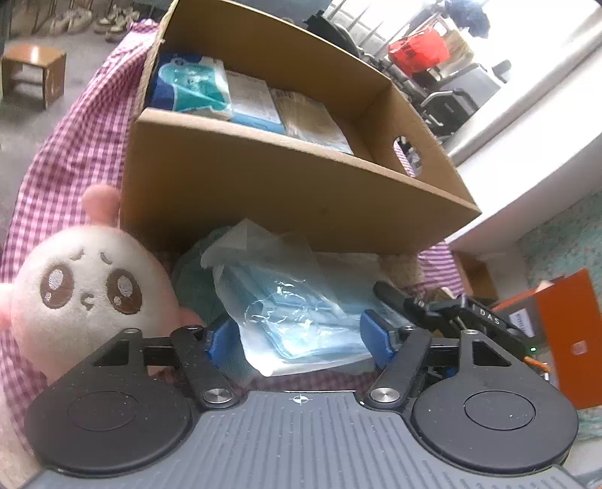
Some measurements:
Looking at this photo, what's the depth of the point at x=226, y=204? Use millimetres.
155 mm
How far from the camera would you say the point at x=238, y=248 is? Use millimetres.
164 mm
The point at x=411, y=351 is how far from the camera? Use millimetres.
81 mm
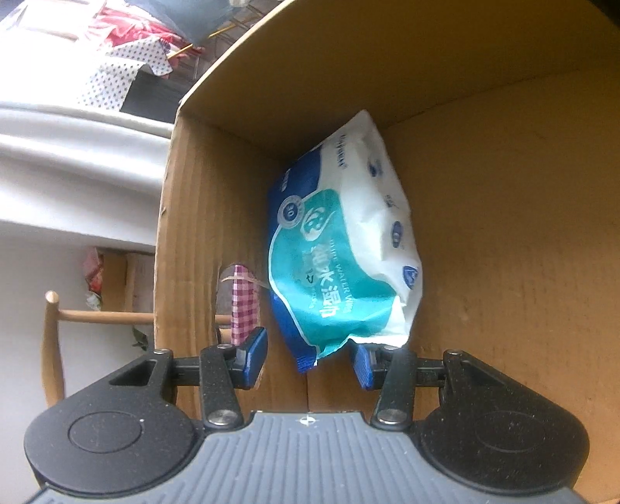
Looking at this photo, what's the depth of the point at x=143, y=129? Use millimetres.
811 mm
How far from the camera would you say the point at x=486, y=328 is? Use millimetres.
124 mm
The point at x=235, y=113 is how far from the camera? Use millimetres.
163 mm
